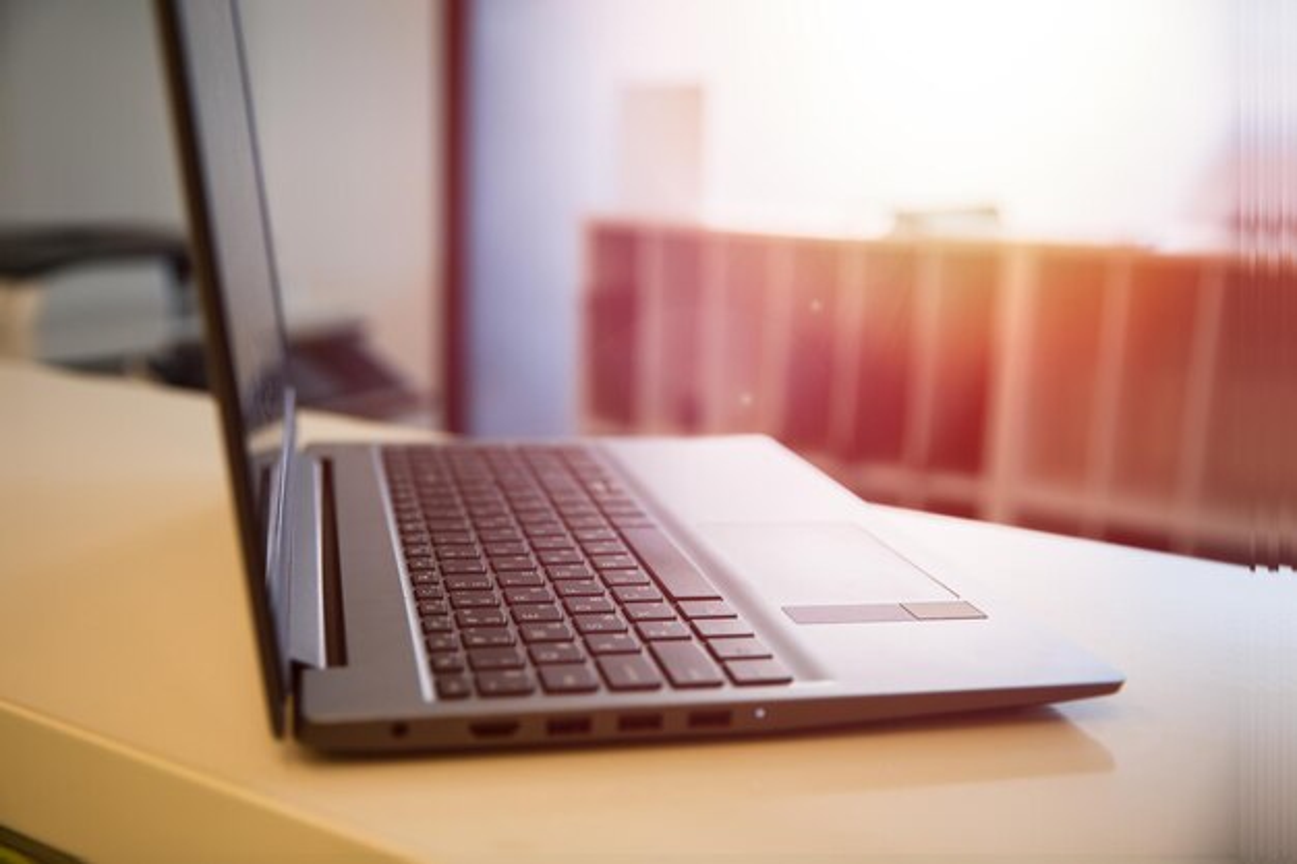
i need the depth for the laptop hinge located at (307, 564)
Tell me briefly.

Estimated at 68.2 centimetres.

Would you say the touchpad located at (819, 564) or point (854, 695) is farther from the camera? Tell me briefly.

The farther one is the touchpad located at (819, 564).

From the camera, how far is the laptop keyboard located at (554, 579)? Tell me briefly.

Looks like 67.0 centimetres.

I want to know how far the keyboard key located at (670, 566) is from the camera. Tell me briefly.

The camera is 69.0 centimetres from the keyboard key located at (670, 566).

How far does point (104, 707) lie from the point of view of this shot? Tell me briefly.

Close to 61.5 centimetres.

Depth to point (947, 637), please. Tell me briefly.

Close to 64.5 centimetres.

